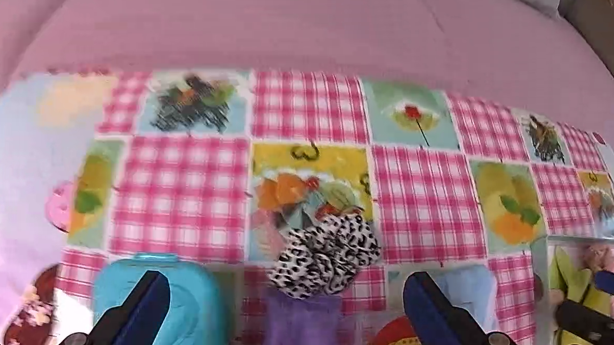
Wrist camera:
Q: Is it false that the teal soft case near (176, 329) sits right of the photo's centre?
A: Yes
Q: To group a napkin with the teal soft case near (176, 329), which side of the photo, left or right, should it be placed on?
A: Left
